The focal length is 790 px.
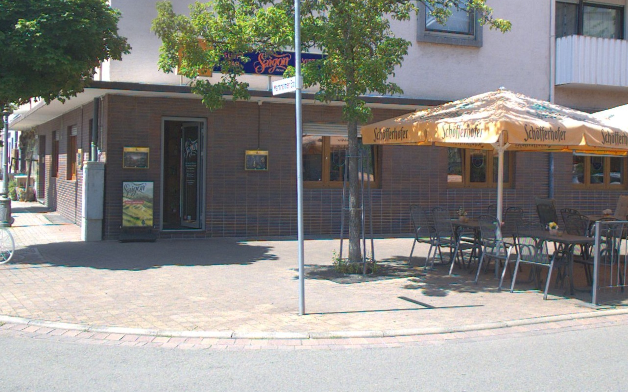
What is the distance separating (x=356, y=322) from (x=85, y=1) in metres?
6.98

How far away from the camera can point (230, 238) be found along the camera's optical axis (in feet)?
52.9

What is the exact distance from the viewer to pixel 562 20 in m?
20.8

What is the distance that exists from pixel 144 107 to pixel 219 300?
6.87 m

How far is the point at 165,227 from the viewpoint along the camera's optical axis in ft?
52.8

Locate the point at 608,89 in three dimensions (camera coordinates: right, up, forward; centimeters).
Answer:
(761, 263, 2041)

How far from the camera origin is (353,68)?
10959 mm

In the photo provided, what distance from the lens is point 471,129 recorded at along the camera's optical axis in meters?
10.3

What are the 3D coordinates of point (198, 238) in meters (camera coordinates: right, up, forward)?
(-2.32, -0.81, 15.92)

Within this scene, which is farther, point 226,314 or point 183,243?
point 183,243

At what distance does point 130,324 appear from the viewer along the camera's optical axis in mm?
8451

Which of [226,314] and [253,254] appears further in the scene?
[253,254]

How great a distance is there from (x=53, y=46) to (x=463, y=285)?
697 cm

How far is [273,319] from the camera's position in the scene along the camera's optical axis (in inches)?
343

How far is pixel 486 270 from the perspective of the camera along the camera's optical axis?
12458 millimetres

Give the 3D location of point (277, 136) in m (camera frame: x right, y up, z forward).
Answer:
(-0.77, 1.21, 16.69)

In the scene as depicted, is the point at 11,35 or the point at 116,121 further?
the point at 116,121

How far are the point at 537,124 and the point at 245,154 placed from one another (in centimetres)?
763

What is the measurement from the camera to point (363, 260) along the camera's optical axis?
39.1ft

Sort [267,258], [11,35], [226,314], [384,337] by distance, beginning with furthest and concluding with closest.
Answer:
[267,258]
[11,35]
[226,314]
[384,337]

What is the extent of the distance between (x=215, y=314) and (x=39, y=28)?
5.39m

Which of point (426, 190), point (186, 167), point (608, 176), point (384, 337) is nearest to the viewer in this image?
point (384, 337)

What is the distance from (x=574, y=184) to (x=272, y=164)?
27.1 feet
